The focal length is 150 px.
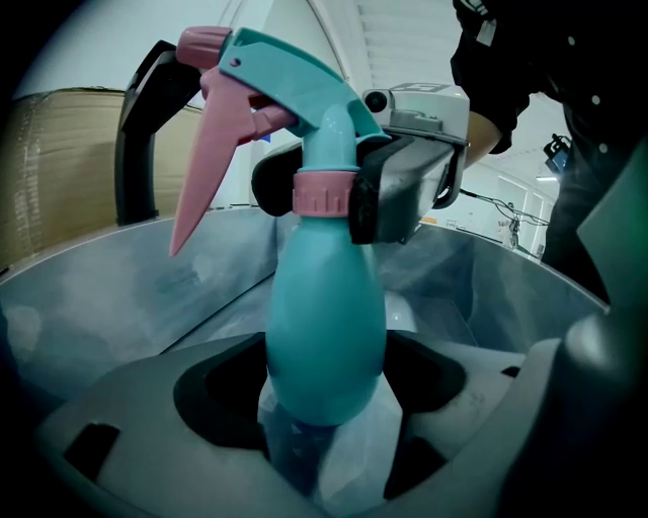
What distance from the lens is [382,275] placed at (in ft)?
0.890

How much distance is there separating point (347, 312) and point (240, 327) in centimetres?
18.4

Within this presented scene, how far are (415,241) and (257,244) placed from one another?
0.271 meters

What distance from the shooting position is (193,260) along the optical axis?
0.148 m

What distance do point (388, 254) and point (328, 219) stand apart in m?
0.234

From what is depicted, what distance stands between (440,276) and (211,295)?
0.370 m

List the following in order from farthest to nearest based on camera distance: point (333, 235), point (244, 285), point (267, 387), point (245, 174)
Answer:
point (245, 174)
point (244, 285)
point (267, 387)
point (333, 235)

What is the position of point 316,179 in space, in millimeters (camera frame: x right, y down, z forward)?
(-3, -25, 46)

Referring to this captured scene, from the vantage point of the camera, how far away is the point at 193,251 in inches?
5.74

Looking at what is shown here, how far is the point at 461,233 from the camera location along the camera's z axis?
20.6 centimetres

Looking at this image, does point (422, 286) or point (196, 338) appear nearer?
point (196, 338)

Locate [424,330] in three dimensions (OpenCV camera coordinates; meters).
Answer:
(0.139, 0.103, 0.179)

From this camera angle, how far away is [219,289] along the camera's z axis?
190mm

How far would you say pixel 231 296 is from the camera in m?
0.214

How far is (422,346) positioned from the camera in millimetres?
50

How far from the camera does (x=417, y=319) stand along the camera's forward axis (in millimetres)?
201

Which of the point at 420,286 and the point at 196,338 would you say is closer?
the point at 196,338
